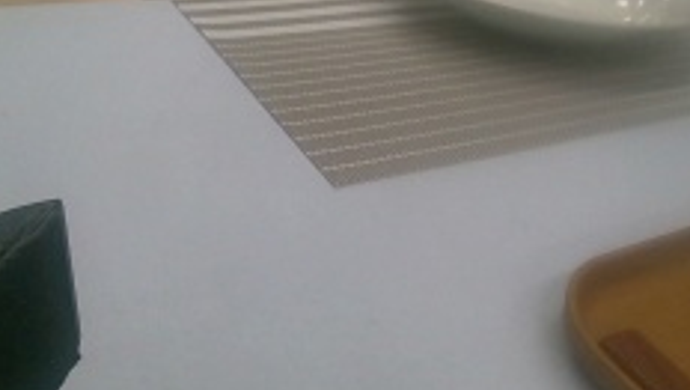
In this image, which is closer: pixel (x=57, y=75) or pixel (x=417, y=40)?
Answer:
Pixel (x=57, y=75)
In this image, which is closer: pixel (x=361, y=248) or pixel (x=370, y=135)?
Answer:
Pixel (x=361, y=248)
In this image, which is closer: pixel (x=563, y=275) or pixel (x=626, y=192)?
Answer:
Pixel (x=563, y=275)
